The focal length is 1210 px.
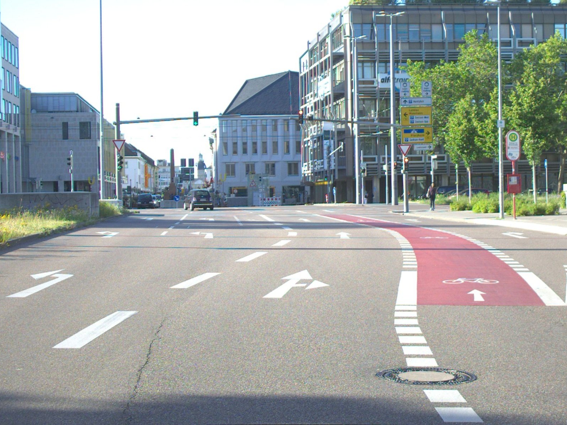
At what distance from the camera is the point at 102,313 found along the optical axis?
13649 millimetres

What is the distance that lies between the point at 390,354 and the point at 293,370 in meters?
1.11

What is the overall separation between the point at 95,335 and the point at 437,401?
14.3 ft

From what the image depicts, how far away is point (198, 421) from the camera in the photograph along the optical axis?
25.4ft

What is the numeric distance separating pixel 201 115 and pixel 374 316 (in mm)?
57307

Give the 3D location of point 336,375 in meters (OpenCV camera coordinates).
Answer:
(0.42, 1.28, 9.60)

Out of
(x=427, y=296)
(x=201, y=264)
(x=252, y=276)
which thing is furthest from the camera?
(x=201, y=264)

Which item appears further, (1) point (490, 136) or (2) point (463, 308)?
(1) point (490, 136)

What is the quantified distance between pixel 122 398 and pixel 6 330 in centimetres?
400

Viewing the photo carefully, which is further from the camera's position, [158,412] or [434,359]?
[434,359]

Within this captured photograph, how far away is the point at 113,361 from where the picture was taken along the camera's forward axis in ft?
33.3

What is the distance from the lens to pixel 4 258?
22.2 m

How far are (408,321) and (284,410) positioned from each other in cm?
502

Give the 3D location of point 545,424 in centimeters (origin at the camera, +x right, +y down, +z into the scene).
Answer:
(170, 137, 785)

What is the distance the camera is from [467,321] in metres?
13.0

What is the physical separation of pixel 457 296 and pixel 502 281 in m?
2.28

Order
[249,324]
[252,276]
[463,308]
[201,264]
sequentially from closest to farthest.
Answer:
[249,324] → [463,308] → [252,276] → [201,264]

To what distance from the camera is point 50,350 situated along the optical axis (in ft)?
35.5

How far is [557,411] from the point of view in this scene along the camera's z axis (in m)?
8.24

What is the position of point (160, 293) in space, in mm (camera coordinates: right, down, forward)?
(-1618, 1055, 15979)

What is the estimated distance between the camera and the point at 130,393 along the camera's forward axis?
872 cm

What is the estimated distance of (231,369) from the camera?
9.73 m

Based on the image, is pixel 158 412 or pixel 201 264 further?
pixel 201 264
